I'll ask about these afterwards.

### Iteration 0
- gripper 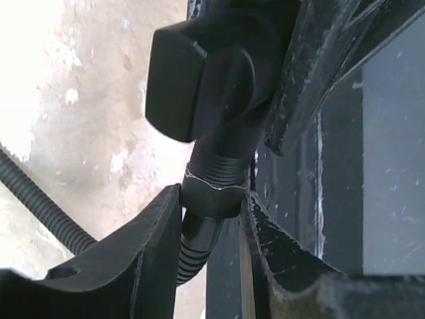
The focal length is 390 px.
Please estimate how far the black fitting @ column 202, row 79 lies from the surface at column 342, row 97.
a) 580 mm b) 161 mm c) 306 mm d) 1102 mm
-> c

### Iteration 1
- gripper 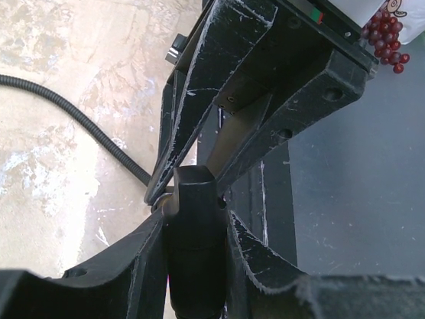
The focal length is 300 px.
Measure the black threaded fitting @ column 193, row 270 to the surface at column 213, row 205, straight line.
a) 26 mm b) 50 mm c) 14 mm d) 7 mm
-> a
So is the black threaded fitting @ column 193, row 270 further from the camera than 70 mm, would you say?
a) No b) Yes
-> b

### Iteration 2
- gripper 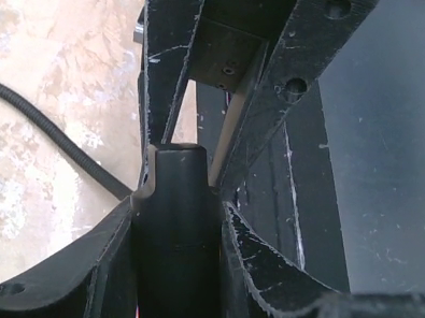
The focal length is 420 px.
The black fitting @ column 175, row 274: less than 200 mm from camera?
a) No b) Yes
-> b

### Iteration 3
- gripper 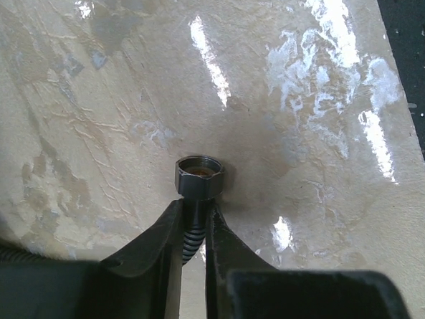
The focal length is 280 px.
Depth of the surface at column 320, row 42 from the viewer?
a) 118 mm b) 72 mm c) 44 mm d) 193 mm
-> a
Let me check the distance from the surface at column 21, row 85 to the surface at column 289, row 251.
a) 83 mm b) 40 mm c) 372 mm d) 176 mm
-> d
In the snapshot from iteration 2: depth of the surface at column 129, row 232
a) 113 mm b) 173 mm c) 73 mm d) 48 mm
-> a
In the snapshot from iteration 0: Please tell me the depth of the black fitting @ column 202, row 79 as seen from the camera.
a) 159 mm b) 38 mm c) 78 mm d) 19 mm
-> c
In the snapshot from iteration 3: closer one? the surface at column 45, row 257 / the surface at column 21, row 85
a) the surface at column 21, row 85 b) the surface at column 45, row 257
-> a
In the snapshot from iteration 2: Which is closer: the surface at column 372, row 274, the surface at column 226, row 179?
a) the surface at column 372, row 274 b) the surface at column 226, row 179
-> b
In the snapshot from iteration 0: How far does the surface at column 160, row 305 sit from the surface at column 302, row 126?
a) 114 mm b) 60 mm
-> b
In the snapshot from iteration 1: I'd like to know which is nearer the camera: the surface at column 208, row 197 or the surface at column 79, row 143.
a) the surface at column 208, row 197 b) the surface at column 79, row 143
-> a
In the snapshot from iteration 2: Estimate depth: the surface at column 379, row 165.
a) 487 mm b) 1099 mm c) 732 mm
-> a
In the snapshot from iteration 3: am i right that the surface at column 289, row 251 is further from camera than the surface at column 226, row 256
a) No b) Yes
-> b
